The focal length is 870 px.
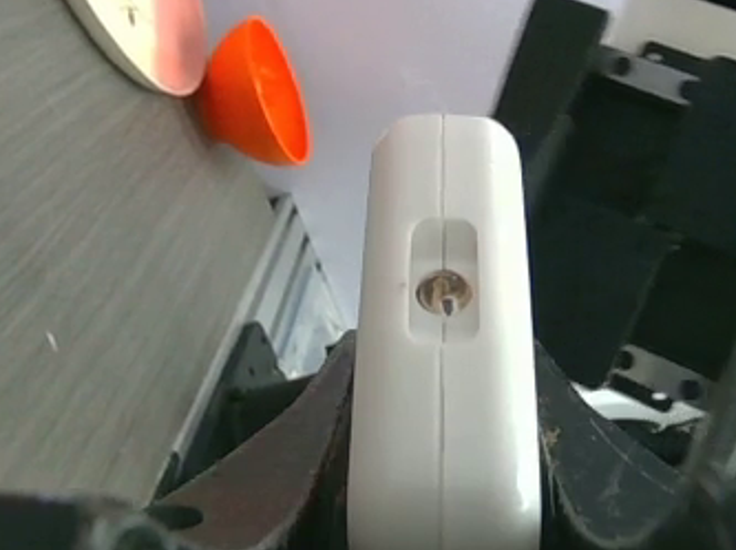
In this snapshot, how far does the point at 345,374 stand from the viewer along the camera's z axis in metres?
0.12

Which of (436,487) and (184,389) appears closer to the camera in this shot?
(436,487)

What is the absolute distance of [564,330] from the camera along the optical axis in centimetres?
24.2

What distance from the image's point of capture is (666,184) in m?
0.23

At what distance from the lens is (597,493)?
78 mm

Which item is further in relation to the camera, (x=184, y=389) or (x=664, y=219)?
(x=184, y=389)

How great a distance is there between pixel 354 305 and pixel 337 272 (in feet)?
0.13

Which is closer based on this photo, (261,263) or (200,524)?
(200,524)

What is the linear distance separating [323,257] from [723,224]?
2.035 ft

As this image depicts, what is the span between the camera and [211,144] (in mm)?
643

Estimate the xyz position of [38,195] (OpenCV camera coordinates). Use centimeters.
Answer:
(-15.0, -3.7, 41.4)

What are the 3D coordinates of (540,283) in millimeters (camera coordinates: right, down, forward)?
(49, 3, 245)

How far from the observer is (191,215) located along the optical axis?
0.58m

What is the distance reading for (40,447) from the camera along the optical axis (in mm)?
367

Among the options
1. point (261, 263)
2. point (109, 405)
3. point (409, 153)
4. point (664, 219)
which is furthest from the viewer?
point (261, 263)

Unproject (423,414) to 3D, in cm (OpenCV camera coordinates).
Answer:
(0.6, 1.4, 8.5)

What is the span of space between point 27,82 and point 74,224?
71mm

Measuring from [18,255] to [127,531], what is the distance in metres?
0.38

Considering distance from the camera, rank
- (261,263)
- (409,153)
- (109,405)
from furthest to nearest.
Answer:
(261,263), (109,405), (409,153)

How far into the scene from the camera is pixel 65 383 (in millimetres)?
395

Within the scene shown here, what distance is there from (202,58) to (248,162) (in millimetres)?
107

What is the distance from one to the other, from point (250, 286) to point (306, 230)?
0.595 feet

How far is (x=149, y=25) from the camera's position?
1.879 ft
